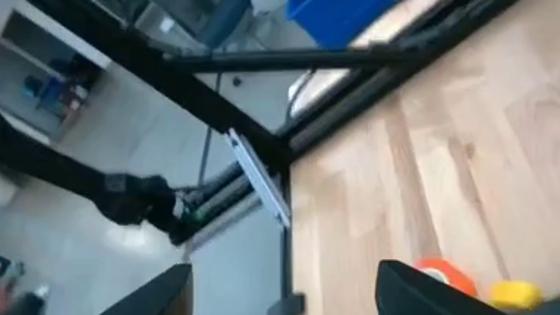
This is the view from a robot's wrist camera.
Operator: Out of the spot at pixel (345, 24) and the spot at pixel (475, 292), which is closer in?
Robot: the spot at pixel (475, 292)
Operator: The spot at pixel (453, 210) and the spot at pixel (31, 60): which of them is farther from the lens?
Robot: the spot at pixel (31, 60)
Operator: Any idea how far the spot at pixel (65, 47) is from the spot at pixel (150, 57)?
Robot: 540.5 cm
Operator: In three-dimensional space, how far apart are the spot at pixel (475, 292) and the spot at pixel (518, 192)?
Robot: 9.2 cm
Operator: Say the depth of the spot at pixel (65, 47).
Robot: 532.5 cm
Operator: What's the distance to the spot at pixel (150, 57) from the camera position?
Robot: 57.2 cm
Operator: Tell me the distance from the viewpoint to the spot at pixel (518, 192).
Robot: 40.8 cm
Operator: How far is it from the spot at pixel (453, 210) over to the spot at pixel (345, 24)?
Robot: 192.7 cm
